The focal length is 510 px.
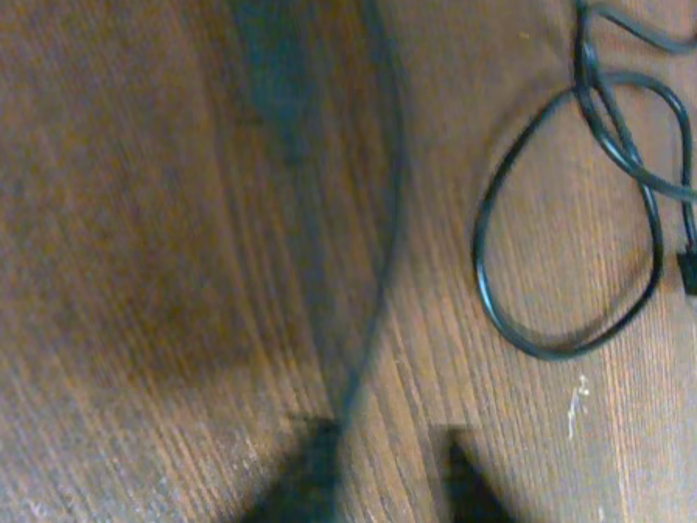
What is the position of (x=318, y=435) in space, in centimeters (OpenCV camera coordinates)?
(-0.5, 2.9, 8.4)

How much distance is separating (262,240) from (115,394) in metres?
0.04

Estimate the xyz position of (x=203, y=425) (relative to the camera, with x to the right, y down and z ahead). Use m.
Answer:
(-0.030, 0.034, 0.108)

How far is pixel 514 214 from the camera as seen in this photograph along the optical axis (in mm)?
145

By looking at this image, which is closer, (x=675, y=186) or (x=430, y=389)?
(x=430, y=389)

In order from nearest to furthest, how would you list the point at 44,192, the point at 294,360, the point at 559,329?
the point at 44,192 < the point at 294,360 < the point at 559,329

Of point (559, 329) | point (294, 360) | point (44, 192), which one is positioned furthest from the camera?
point (559, 329)

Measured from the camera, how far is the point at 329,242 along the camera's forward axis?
11.9cm

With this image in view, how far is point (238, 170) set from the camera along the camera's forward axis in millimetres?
108

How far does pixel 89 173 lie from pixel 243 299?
0.123 ft

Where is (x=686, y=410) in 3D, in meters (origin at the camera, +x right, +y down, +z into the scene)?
(0.142, 0.063, 0.198)

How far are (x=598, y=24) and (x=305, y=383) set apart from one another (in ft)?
0.47

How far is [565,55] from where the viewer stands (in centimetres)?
15.0

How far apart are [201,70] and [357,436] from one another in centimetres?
9.0

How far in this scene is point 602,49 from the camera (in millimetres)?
157

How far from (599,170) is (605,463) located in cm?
10.5

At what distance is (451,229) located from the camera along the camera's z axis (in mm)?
135

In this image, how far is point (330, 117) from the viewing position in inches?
4.60

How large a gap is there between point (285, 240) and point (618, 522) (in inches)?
6.67

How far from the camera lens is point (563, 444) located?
0.533 ft

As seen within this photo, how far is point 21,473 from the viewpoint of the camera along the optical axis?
0.310 feet

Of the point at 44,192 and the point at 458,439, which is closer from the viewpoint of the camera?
the point at 44,192

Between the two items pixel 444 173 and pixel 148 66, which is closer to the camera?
pixel 148 66
